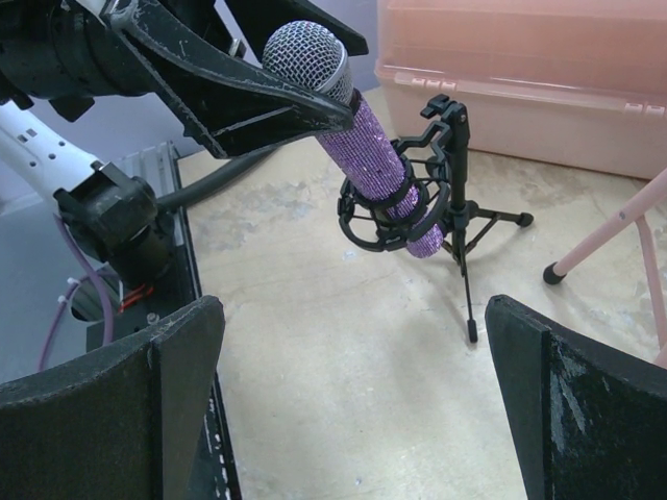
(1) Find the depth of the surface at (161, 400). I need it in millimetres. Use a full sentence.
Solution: The camera is separated from the surface at (161, 400) by 104 millimeters.
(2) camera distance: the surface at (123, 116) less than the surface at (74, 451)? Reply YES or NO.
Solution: NO.
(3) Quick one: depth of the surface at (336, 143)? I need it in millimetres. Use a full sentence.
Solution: Looking through the camera, the surface at (336, 143) is about 284 millimeters away.
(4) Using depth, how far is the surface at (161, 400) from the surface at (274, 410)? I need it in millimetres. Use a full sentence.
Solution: The distance of the surface at (161, 400) from the surface at (274, 410) is about 351 millimeters.
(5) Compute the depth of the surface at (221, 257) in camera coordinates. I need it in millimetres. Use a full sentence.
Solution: Measured from the camera, the surface at (221, 257) is 587 millimeters away.
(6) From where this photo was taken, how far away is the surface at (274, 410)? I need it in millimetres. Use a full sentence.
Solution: From the viewpoint of this photo, the surface at (274, 410) is 433 millimeters away.
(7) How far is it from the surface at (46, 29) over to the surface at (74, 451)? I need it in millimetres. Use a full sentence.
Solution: distance from the surface at (46, 29) to the surface at (74, 451) is roughly 267 millimeters
